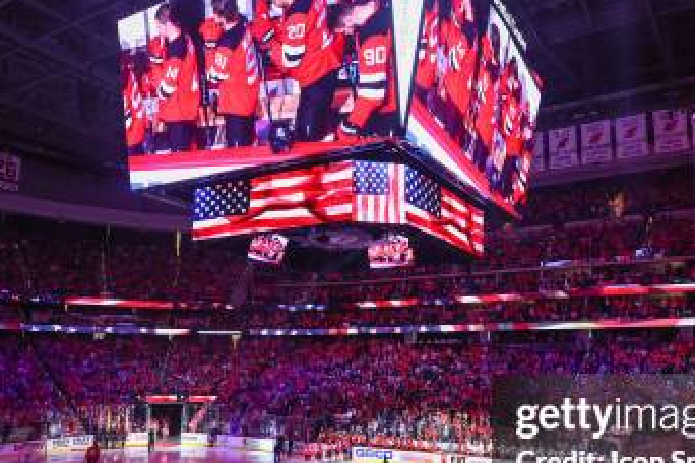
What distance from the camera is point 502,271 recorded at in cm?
3570

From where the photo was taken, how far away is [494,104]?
47.7 ft

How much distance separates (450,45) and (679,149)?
58.2ft

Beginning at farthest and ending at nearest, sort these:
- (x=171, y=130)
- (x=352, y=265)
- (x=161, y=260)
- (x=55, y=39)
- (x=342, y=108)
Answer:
(x=161, y=260) → (x=55, y=39) → (x=352, y=265) → (x=171, y=130) → (x=342, y=108)

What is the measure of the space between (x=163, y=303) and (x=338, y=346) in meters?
12.5

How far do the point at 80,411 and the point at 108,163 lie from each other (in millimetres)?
16242

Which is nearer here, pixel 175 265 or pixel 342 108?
pixel 342 108

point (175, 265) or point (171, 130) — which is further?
point (175, 265)

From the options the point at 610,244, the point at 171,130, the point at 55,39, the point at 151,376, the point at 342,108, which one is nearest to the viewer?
the point at 342,108

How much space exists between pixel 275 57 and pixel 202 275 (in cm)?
3636

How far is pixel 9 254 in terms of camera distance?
4084cm

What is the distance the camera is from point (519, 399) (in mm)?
27097

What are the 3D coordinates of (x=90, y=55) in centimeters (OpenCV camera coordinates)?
(-1021, -690, 2628)

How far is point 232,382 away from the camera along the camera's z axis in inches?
1555

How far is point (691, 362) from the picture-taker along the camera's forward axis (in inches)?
1035

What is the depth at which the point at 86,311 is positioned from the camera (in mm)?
44026

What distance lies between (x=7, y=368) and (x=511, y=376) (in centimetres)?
2802

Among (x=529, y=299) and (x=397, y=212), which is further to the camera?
(x=529, y=299)

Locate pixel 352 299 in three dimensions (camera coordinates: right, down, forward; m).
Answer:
(0.41, 4.69, 41.62)

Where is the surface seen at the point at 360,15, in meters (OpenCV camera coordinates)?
(0.26, -3.75, 11.35)

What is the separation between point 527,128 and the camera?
16774 mm

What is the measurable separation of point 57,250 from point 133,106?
3306cm

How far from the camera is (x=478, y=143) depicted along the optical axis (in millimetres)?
13992
